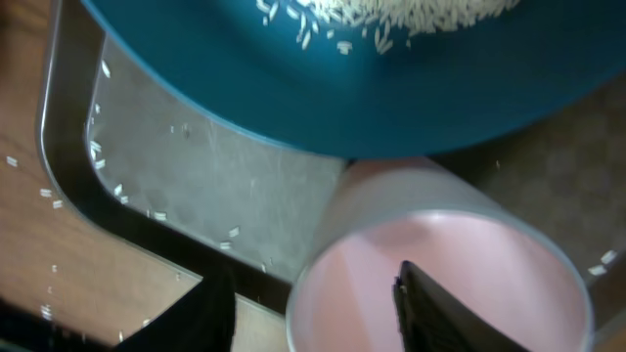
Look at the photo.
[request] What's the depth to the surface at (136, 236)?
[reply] 7 inches
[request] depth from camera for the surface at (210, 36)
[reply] 5 inches
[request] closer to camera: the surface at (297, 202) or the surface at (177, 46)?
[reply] the surface at (177, 46)
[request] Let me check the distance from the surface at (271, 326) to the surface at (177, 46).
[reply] 7 inches
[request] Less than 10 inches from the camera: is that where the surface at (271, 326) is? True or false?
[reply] true
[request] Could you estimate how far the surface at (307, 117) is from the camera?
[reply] 5 inches
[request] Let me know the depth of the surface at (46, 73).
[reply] 6 inches
